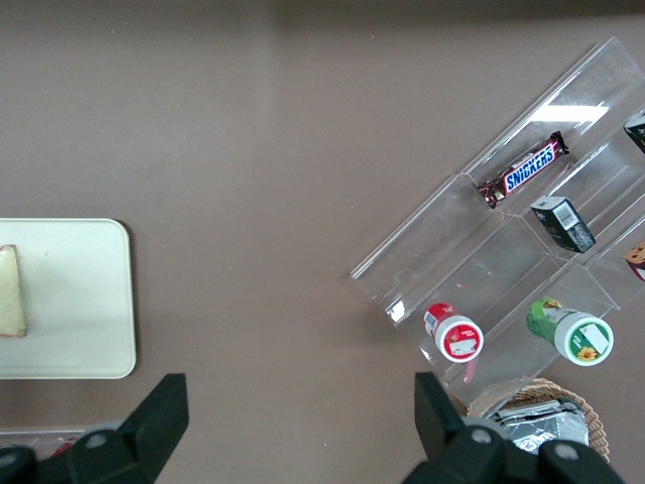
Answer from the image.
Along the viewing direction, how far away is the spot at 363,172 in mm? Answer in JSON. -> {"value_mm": 609}
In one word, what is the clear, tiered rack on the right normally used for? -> Display
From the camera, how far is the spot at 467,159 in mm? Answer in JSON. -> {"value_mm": 606}
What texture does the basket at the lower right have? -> The basket has a woven, wicker-like texture.
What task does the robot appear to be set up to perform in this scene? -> Handling or sorting food items
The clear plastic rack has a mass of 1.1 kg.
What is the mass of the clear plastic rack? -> 1.1 kg
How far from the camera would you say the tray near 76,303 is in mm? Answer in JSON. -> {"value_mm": 639}
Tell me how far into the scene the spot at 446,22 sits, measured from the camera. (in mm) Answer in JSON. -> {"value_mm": 582}
